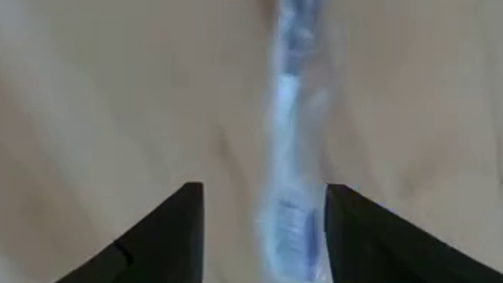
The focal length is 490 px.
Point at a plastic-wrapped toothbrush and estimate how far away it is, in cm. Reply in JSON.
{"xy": [294, 210], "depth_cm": 15.7}
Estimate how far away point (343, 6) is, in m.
0.132
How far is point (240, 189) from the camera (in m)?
0.154
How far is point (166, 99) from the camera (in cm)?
14.3
